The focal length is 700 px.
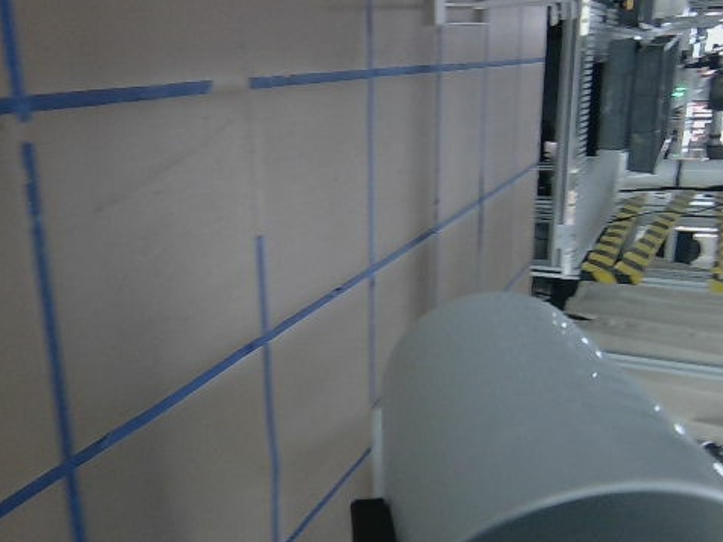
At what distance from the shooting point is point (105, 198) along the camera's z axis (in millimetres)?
483

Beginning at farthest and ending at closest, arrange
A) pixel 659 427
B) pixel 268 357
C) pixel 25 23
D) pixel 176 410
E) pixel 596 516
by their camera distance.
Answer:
pixel 268 357 → pixel 176 410 → pixel 25 23 → pixel 596 516 → pixel 659 427

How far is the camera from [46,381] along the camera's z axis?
1.471 ft

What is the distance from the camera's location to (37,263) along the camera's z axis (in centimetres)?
43.5

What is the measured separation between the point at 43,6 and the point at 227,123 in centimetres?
19.7

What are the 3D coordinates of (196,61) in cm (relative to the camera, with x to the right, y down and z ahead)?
(-13.1, -16.6, 55.9)

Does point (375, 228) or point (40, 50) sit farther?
point (375, 228)

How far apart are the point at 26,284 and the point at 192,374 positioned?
0.19 metres

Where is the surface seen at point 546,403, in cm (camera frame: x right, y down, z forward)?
(3.5, 2.5, 13.3)

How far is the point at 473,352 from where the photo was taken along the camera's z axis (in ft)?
0.52

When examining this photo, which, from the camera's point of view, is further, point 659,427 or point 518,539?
point 518,539

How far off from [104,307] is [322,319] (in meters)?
0.33

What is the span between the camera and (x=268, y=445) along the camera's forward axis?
27.87 inches

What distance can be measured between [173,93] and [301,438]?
404mm

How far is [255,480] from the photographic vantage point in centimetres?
69.2

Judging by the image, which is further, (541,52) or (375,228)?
(541,52)

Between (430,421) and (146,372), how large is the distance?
43.3cm

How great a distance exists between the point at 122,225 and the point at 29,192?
82 millimetres

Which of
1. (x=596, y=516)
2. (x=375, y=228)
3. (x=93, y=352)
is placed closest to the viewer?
(x=596, y=516)

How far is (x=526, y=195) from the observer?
1.66 meters

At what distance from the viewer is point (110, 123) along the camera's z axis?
48.0 centimetres

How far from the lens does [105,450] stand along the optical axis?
0.50m

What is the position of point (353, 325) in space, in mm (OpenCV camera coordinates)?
(-11, 68, 869)
